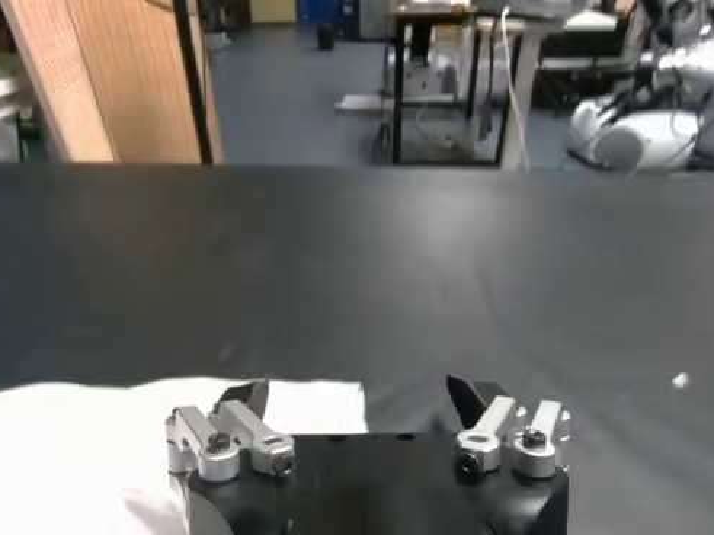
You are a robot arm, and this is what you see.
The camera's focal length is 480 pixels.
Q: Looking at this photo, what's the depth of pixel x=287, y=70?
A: 438.6 cm
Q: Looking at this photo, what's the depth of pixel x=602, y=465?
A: 21.3 cm
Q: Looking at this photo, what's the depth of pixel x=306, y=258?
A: 35.2 cm
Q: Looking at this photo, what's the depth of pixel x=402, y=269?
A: 33.7 cm
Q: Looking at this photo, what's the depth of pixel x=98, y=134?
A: 128.9 cm
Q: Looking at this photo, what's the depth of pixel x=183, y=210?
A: 41.6 cm
